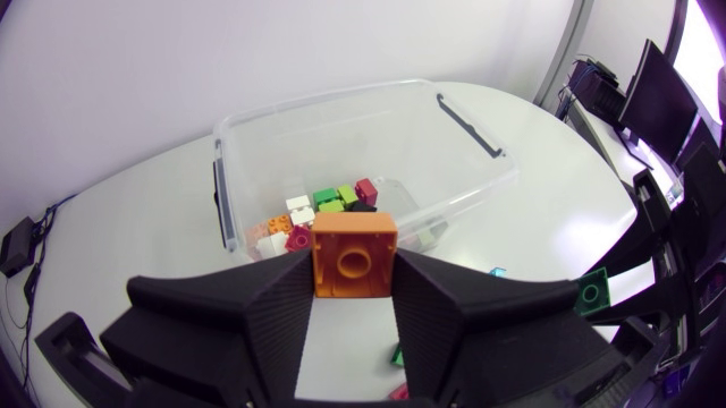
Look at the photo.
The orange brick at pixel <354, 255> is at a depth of 0.095 m.
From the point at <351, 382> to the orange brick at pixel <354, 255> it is 0.246 m.
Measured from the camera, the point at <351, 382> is 0.235 m away.
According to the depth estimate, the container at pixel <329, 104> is 0.290 m from the camera.
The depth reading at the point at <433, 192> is 0.375 m.
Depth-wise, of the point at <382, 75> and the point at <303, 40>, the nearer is the point at <303, 40>.
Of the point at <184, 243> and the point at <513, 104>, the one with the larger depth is the point at <513, 104>.
